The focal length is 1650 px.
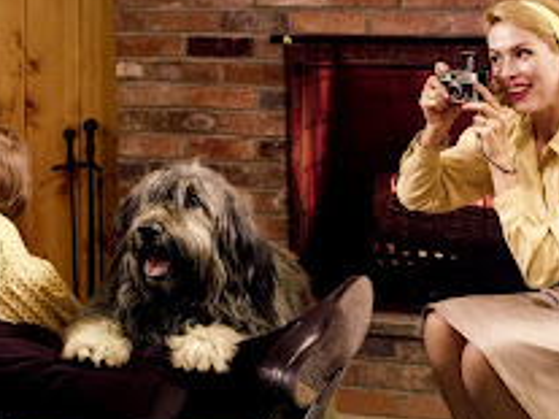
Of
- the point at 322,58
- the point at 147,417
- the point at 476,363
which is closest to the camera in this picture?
the point at 147,417

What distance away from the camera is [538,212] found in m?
2.69

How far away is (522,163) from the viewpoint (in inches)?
110

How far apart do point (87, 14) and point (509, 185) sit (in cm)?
188

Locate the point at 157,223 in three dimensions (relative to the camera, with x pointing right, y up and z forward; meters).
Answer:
(-0.17, -0.02, 2.35)

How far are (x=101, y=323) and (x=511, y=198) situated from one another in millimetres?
670

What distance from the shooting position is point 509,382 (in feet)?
8.68

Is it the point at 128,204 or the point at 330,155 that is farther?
the point at 330,155

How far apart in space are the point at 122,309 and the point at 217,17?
168 centimetres

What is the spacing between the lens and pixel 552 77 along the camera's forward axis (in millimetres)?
2715

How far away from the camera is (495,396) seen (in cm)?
270

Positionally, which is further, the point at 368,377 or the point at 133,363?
the point at 368,377

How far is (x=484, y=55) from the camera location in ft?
12.8

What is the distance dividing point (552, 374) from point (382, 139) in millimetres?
1489

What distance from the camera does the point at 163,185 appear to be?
2.42 meters

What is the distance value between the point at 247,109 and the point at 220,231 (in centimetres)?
168

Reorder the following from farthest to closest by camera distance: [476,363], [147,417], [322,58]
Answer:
[322,58] → [476,363] → [147,417]

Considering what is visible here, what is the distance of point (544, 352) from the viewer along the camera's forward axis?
2617mm

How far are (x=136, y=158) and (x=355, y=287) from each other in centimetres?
176

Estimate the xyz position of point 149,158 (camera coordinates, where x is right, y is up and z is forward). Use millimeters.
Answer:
(-325, 129, 4133)

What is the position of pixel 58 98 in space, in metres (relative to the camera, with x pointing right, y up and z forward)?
(-0.58, 0.29, 4.30)

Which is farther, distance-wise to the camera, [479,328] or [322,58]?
[322,58]

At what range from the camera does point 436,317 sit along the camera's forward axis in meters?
2.88
